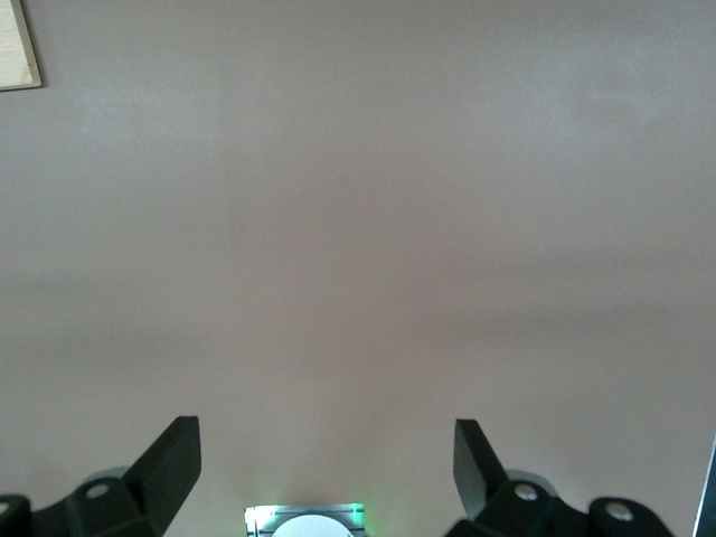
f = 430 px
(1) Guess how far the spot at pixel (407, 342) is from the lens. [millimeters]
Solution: 645 millimeters
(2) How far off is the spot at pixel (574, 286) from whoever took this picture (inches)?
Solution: 24.8 inches
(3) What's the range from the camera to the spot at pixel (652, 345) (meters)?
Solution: 0.658 meters
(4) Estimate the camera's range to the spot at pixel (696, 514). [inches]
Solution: 29.1 inches
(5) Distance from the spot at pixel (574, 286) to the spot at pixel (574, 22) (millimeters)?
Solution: 352 millimeters
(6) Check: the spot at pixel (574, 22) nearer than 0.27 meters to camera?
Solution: no
